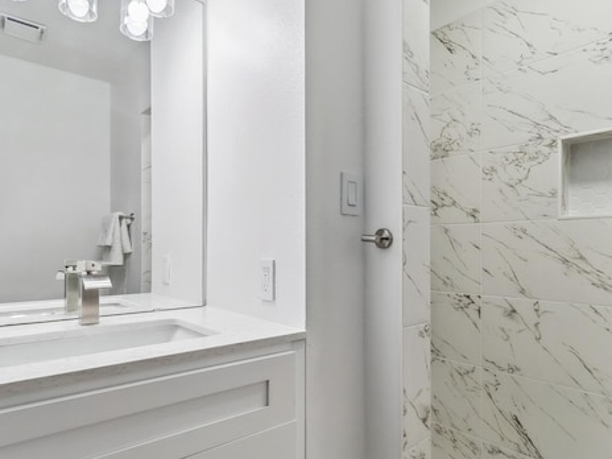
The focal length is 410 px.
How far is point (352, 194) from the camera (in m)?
1.15
